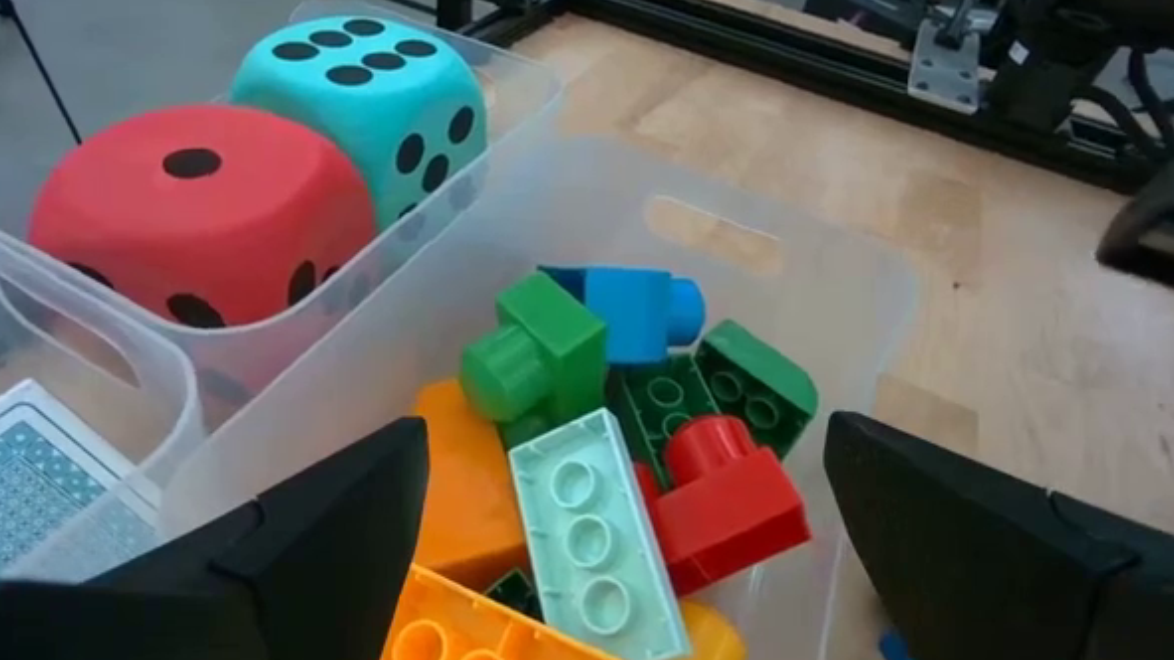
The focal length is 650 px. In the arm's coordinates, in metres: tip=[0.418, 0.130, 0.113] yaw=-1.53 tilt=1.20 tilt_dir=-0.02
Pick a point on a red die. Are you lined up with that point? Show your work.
Red die: at (203, 207)
Spot straight below the gripper: (560, 623)
Offset right in the image ~ -0.111 m
Offset up in the image ~ 0.090 m
Image right, in the arm's axes = (cos(yaw), sin(yaw)) = (cos(-1.53), sin(-1.53)) = (0.041, -0.999)
Image up, in the arm's axes = (-sin(yaw), cos(yaw)) = (0.999, 0.041)
Move = offset right * image right + offset up * image up = -0.111 * (0.041, -0.999) + 0.090 * (0.999, 0.041) = (0.085, 0.115) m
Target = tip + move = (0.418, 0.130) + (0.085, 0.115) = (0.503, 0.245) m
Distance to move = sqrt(0.085**2 + 0.115**2) = 0.143 m
Lined up (within 0.02 m)? 0.143 >= 0.02, so no
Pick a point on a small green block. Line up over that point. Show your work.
Small green block: at (521, 591)
Spot straight below the gripper: (560, 623)
Offset right in the image ~ -0.009 m
Offset up in the image ~ 0.012 m
Image right, in the arm's axes = (cos(yaw), sin(yaw)) = (cos(-1.53), sin(-1.53)) = (0.041, -0.999)
Image up, in the arm's axes = (-sin(yaw), cos(yaw)) = (0.999, 0.041)
Move = offset right * image right + offset up * image up = -0.009 * (0.041, -0.999) + 0.012 * (0.999, 0.041) = (0.012, 0.009) m
Target = tip + move = (0.418, 0.130) + (0.012, 0.009) = (0.430, 0.139) m
Distance to move = sqrt(0.012**2 + 0.009**2) = 0.015 m
Lined up to begin with (within 0.02 m)? 0.015 < 0.02, so yes
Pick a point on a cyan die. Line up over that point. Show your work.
Cyan die: at (356, 76)
Spot straight below the gripper: (560, 623)
Offset right in the image ~ -0.087 m
Offset up in the image ~ 0.172 m
Image right, in the arm's axes = (cos(yaw), sin(yaw)) = (cos(-1.53), sin(-1.53)) = (0.041, -0.999)
Image up, in the arm's axes = (-sin(yaw), cos(yaw)) = (0.999, 0.041)
Move = offset right * image right + offset up * image up = -0.087 * (0.041, -0.999) + 0.172 * (0.999, 0.041) = (0.168, 0.094) m
Target = tip + move = (0.418, 0.130) + (0.168, 0.094) = (0.586, 0.224) m
Distance to move = sqrt(0.168**2 + 0.094**2) = 0.193 m
Lined up to begin with (within 0.02 m)? 0.193 >= 0.02, so no
